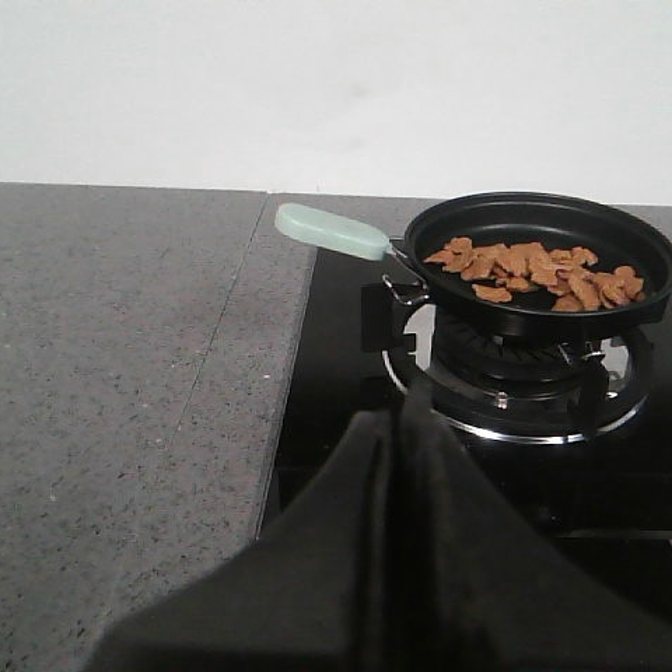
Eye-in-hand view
Measure the sideways offset of the pale-green handle at (332, 230) from the jaws. 3.5 centimeters to the left.
How far past the fingertips, in the pointing direction, is the black frying pan at (543, 262)? 31.4 centimeters.
Would you say the black frying pan at (543, 262) is left or right of the gripper? Right.
Along the tool's pointing axis, how far past the tip is the pale-green handle at (332, 230)? 26.8 centimeters.
